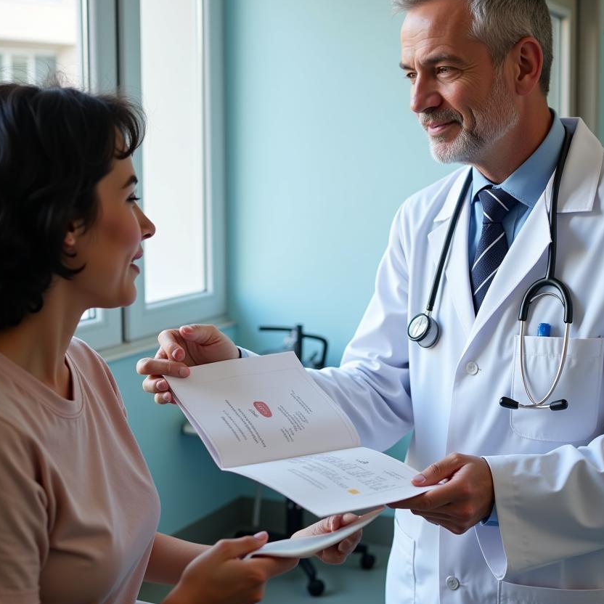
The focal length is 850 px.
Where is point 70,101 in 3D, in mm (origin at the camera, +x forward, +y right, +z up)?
(1066, -293, 252)

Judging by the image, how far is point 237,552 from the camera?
106cm

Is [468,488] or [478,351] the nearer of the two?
[468,488]

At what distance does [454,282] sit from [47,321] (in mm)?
807

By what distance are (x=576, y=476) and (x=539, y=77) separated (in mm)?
749

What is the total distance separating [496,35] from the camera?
154 centimetres

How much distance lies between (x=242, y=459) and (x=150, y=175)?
6.87ft

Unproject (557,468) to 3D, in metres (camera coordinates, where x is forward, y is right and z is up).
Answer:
(1.35, 0.40, -0.26)

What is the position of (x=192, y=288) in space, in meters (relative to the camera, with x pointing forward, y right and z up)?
(3.39, -0.44, 0.05)

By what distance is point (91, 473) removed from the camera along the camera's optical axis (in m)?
1.10

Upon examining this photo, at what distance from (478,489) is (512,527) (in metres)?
0.10

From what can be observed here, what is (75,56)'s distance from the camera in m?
2.71

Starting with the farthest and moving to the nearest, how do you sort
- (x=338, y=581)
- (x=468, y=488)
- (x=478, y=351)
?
(x=338, y=581)
(x=478, y=351)
(x=468, y=488)

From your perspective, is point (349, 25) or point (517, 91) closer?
point (517, 91)

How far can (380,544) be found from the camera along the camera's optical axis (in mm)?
3308

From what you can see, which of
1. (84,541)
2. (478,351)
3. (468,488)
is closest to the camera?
(84,541)

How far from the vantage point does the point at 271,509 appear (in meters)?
3.47

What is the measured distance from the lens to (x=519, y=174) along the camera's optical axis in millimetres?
1584

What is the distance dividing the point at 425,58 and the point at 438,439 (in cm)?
71

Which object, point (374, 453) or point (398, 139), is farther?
point (398, 139)

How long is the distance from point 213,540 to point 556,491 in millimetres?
2253

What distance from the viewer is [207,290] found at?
136 inches

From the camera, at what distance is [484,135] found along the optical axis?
155 cm
